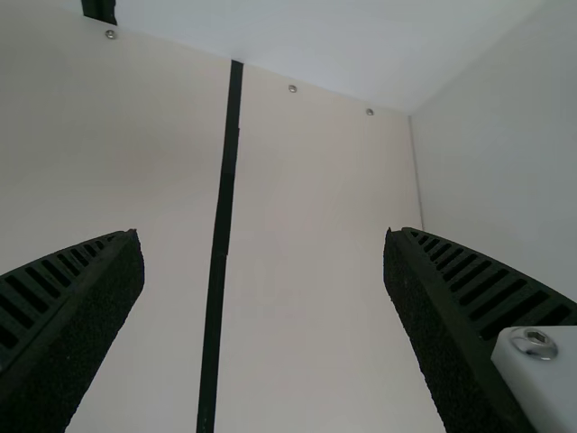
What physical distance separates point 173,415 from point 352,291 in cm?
25.1

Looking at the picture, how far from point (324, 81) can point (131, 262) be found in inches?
20.38

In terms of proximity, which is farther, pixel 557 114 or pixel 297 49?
pixel 297 49

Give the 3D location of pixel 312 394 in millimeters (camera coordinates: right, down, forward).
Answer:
(26, 203, 401)

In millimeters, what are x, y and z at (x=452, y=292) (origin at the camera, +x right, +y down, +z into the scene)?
(38, 18, 82)

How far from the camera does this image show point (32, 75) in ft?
1.326

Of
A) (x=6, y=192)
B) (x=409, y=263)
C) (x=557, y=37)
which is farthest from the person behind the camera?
(x=557, y=37)

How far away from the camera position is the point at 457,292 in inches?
3.20

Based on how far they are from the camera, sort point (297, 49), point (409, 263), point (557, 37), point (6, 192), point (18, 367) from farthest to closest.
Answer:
point (297, 49) > point (557, 37) > point (6, 192) > point (409, 263) > point (18, 367)

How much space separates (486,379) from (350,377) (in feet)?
1.326

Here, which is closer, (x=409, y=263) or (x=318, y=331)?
(x=409, y=263)

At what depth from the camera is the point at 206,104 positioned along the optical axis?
18.85 inches

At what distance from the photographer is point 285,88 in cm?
54.1

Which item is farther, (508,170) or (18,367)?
(508,170)

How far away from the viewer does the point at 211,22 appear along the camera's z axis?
0.463 meters

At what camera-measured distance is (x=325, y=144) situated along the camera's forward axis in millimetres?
535

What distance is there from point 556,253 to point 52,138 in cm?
56.1

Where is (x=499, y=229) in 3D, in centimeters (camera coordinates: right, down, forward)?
(26.3, 1.7, 43.8)

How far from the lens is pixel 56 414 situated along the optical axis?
0.069 metres

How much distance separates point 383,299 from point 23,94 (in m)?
0.503

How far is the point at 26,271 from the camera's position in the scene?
0.085m

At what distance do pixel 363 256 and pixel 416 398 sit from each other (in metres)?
0.192

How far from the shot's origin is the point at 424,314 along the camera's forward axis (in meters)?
0.085
